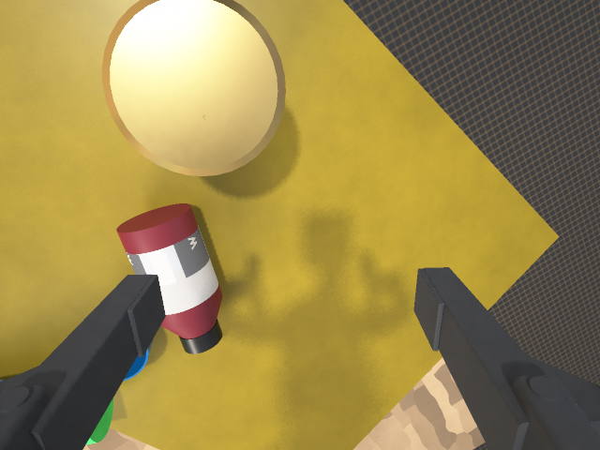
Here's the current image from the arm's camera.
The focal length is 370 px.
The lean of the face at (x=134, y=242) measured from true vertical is 62 deg.
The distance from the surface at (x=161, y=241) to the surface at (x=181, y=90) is 4.3 inches.
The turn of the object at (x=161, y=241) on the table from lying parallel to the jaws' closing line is 78 deg.
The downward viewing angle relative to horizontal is 69 deg.
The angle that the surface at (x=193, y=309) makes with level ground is 18 deg.
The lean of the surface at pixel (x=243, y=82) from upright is 90 deg.
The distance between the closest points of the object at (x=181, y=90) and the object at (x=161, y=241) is 1.5 inches.
